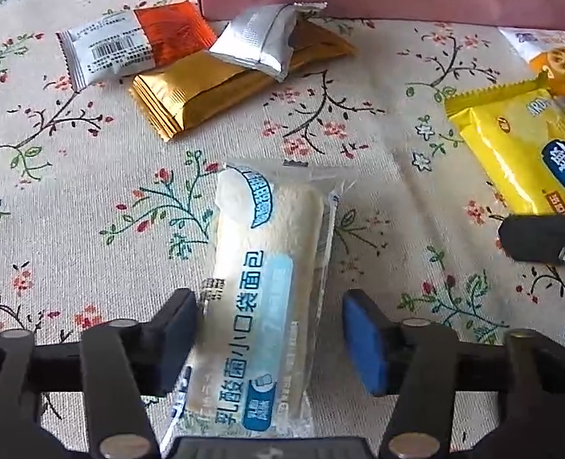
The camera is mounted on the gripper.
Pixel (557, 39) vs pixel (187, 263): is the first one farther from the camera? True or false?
true
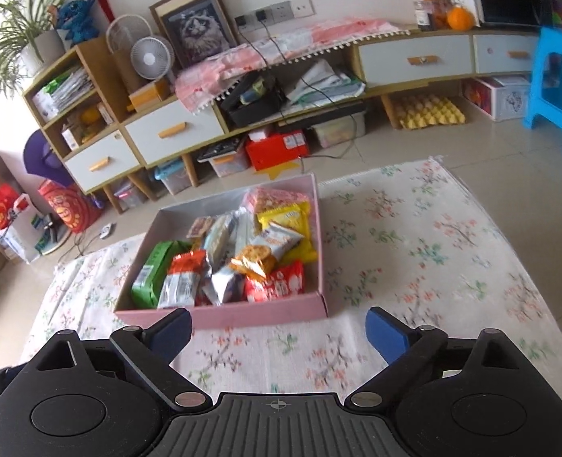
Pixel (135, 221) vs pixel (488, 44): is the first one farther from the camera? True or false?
true
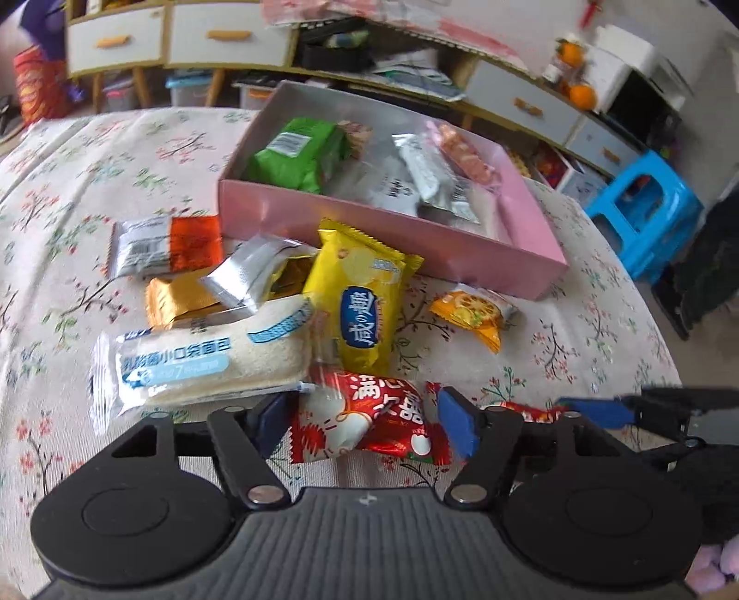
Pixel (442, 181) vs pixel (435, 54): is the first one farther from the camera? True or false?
false
